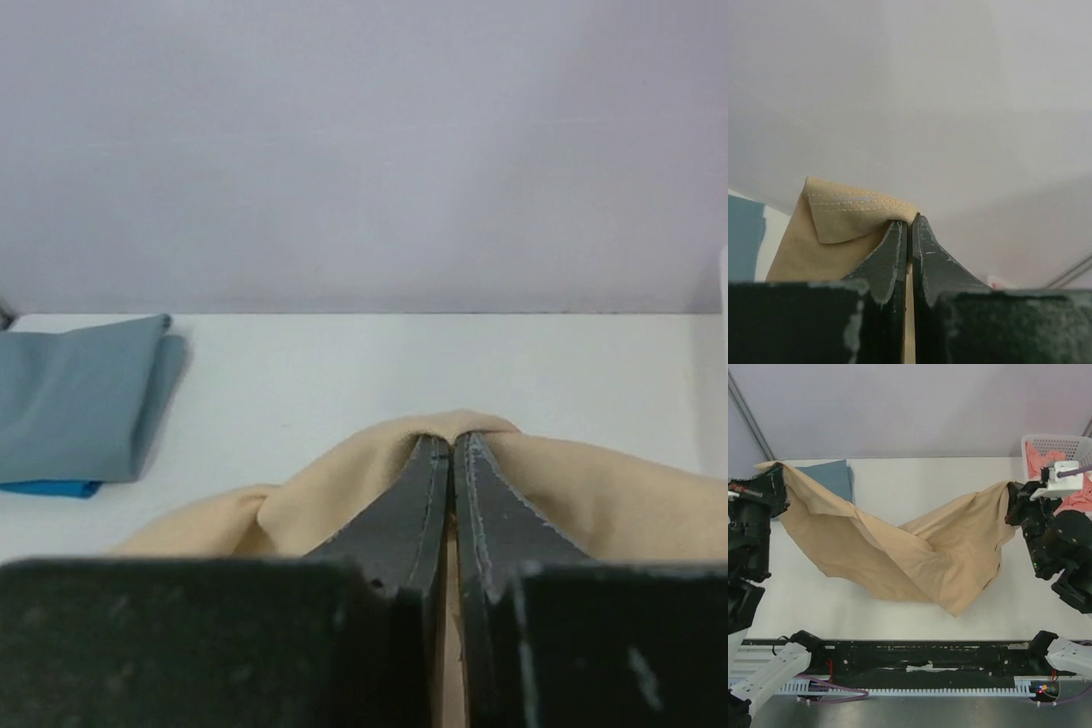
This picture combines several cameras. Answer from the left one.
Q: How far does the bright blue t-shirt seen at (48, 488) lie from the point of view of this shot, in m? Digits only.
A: 0.735
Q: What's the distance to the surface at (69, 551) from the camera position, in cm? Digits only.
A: 68.3
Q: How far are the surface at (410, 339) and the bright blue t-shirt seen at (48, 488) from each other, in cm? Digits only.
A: 41.8
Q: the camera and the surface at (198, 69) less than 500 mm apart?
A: no
